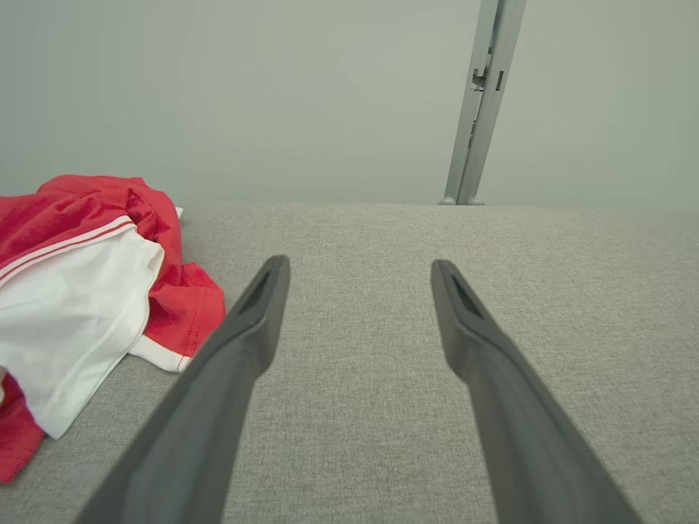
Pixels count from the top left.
Q: hey which is further back, the garment seen at column 30, row 312 or the spot at pixel column 494, row 48
A: spot at pixel column 494, row 48
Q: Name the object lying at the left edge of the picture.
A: a crumpled red and white garment
Q: What's the distance between the spot at pixel column 111, row 139 and the spot at pixel column 100, row 247 (cm)?
A: 52.9
Q: Does the gap between the lens and the spot at pixel column 427, row 130 exceed 160 cm? Reply YES or NO.
A: NO
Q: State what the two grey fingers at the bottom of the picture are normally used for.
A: They are used for gripping and picking up objects.
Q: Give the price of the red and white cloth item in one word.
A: unknown
Q: Estimate the real-world distance between the garment seen at column 30, row 312 and the spot at pixel column 494, row 48. In cm, please.
A: 70.9
